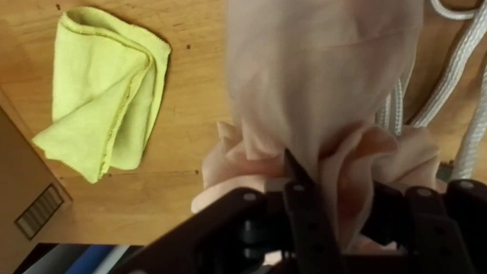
**Along whichever side is longest, how long is the yellow towel seen at (111, 55) (centimetres)? Return JSON.**
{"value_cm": 17}

